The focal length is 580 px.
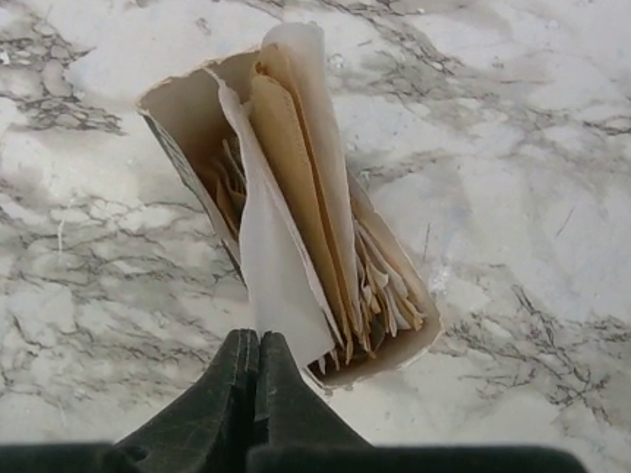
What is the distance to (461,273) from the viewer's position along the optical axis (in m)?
0.350

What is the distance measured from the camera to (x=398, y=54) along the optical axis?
0.361 metres

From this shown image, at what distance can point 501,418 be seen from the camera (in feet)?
1.125

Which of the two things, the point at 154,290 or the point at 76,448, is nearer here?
the point at 76,448

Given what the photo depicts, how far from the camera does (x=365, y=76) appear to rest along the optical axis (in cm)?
35.9

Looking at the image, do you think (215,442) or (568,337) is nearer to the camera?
(215,442)

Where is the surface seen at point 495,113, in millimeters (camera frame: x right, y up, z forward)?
(109, 74, 359)

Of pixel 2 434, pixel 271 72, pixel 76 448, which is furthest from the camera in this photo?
pixel 2 434

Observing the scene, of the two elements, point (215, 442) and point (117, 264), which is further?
point (117, 264)

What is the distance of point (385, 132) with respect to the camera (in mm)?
357

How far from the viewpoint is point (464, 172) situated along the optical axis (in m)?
0.355

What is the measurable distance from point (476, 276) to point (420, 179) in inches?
2.64

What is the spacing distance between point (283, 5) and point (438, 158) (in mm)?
135

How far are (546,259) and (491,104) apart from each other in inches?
3.92

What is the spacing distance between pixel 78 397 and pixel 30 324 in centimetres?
5.5

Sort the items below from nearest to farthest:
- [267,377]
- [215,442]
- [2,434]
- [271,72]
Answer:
[215,442] < [267,377] < [271,72] < [2,434]

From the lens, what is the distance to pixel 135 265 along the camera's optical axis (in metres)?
0.348

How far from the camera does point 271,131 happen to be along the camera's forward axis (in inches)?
6.52

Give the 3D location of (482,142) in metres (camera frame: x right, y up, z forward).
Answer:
(0.101, 0.056, 0.357)

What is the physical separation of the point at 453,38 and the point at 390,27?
39 millimetres

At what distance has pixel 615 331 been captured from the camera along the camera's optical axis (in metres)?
0.348

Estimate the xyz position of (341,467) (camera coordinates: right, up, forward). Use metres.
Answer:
(0.001, -0.013, 0.031)

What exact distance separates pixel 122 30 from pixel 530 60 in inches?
9.96
